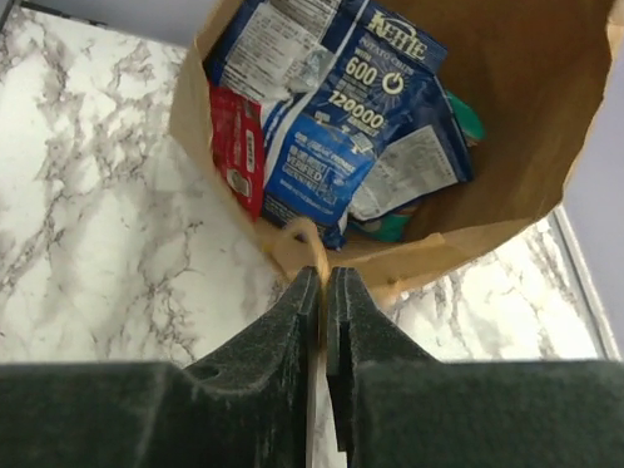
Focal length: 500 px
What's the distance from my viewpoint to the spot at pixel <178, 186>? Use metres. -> 0.506 metres
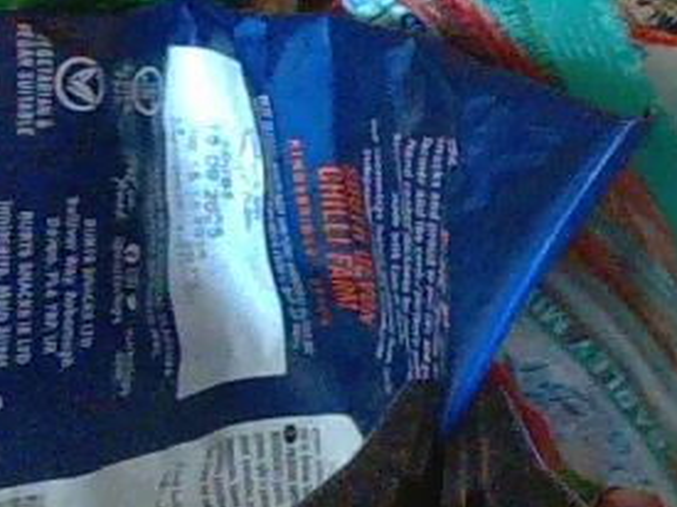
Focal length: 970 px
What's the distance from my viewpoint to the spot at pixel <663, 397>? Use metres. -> 0.141 metres
